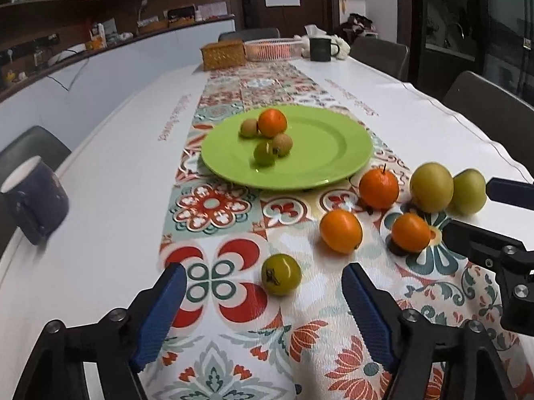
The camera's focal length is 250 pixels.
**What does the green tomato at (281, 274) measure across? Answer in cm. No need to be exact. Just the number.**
3

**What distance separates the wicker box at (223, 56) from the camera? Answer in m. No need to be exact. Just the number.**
0.80

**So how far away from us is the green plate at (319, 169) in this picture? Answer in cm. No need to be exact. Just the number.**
27

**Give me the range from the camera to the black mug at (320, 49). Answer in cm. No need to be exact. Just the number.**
79

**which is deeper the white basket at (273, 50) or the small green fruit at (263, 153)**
white basket

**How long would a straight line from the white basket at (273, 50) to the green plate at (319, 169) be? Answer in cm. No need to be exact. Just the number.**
78

